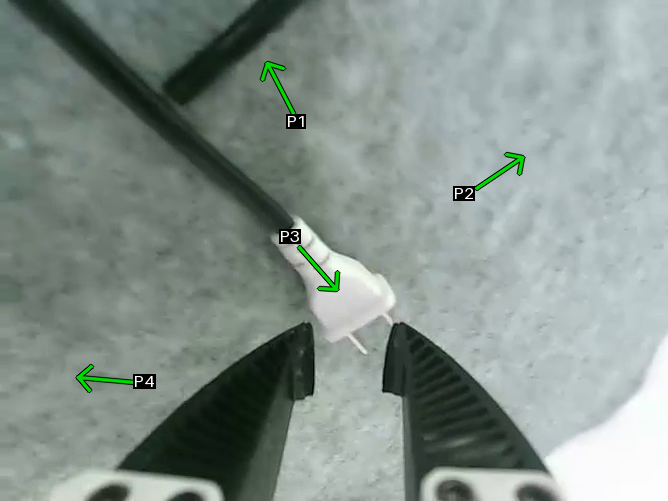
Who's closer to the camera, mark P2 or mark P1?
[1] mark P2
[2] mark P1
[2]
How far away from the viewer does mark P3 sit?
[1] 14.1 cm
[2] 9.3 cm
[1]
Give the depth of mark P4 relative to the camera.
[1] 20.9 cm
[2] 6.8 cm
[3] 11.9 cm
[3]
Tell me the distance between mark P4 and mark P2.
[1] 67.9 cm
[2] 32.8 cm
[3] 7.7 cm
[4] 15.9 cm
[4]
